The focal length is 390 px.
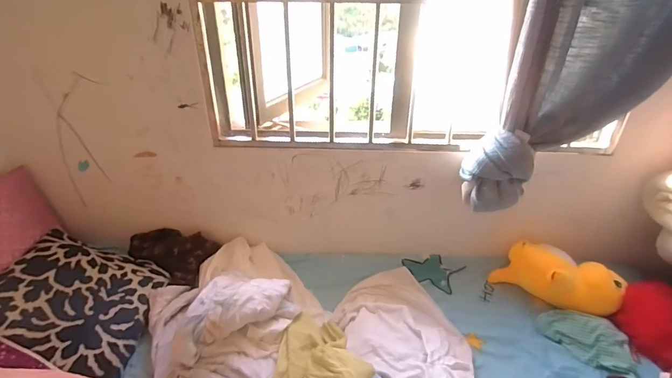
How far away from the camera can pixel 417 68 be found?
1.109 metres

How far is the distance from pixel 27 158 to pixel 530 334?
1.680 metres

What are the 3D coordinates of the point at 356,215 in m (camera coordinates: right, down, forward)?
(0.072, 0.093, 1.348)

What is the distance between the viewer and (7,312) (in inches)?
41.40

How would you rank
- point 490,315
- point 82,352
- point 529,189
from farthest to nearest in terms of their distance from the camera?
1. point 529,189
2. point 490,315
3. point 82,352

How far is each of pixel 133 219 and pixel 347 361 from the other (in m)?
0.967

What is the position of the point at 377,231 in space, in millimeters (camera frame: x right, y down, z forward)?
(145, 149, 1363)

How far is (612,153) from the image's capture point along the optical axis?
118.5cm

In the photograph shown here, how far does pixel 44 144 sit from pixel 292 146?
81.8cm

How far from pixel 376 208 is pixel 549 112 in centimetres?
58.9

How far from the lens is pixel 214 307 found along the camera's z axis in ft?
3.287

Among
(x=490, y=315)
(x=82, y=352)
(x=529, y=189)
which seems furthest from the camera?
(x=529, y=189)

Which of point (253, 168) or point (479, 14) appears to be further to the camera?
point (253, 168)

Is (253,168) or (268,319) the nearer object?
(268,319)

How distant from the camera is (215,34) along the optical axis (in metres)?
1.144

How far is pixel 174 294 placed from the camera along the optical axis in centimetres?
122.4

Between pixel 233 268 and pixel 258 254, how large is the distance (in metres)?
0.114

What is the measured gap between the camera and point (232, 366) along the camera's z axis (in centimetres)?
97.0

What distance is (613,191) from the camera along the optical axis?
1.246 metres

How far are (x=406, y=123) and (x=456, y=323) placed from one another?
632 millimetres

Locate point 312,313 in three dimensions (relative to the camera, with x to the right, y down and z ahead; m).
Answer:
(-0.072, 0.384, 1.189)

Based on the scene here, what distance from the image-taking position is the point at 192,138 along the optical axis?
1.250 meters

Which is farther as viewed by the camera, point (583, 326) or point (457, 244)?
point (457, 244)
